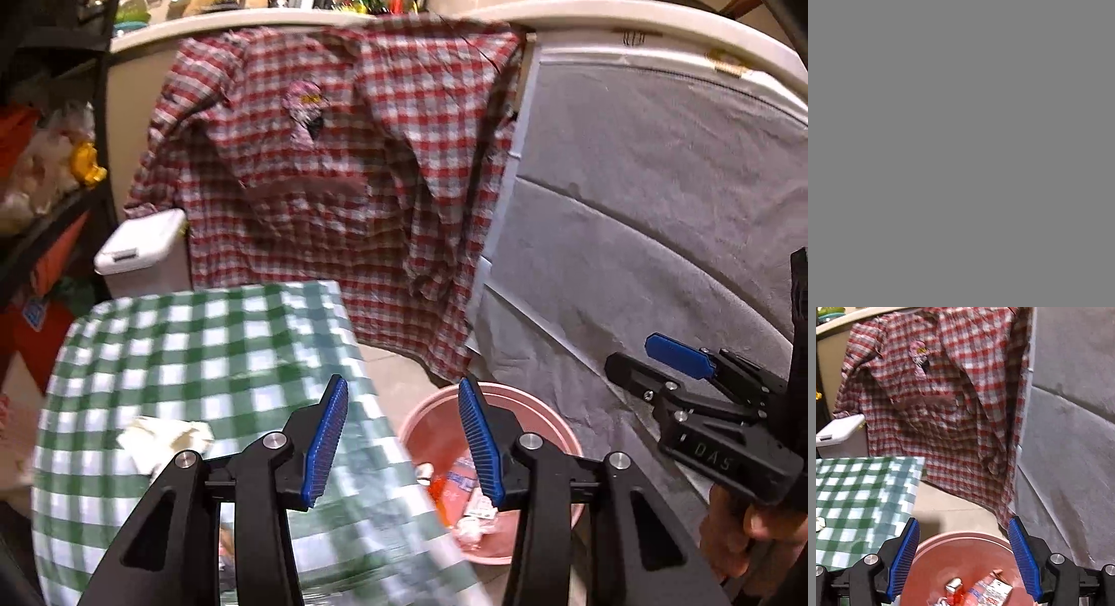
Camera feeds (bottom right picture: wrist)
(1) How far apart, point to point, are the point at 1082,369 and the white lidded bin at pixel 841,433 (mm)? No need to be exact.
Solution: 762
(2) i need the depth for the red plaid shirt at pixel 945,393
In mm, please. No need to be exact.
Solution: 630
(3) The white-and-red carton at pixel 992,600 — depth (mm)? No need to be exact.
Solution: 341
(4) Give me the direct distance from the white-and-red carton at pixel 992,600 to the point at 859,326. In mm, please. No need to be exact.
Solution: 1061
(5) If I drew a straight line from the red plaid shirt at pixel 945,393 to the point at 1071,368, how long would it be (mm)? No need to be exact.
Solution: 462
